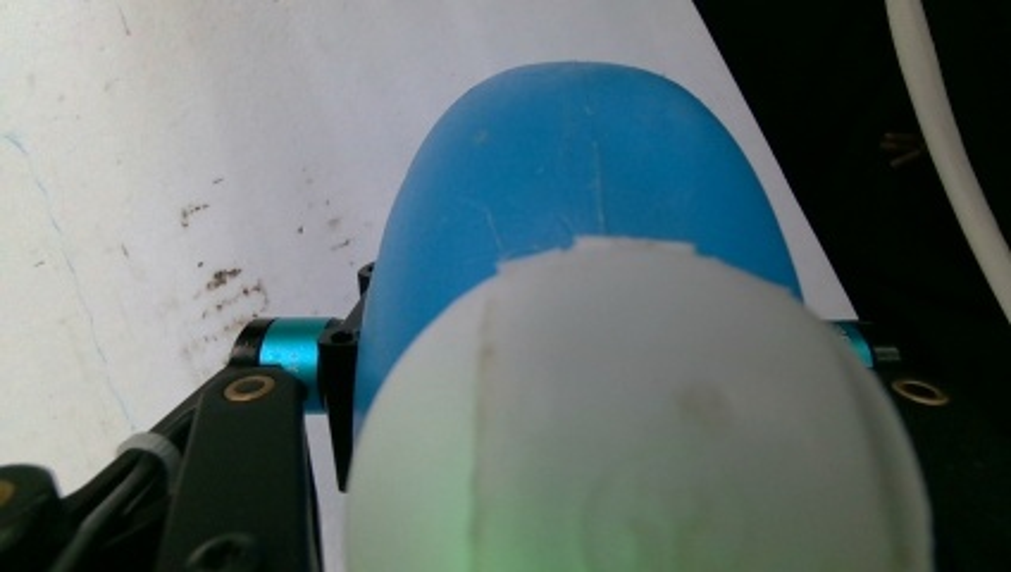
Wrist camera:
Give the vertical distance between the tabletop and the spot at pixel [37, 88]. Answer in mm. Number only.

0

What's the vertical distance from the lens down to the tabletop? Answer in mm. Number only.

220

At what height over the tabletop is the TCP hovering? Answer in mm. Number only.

109

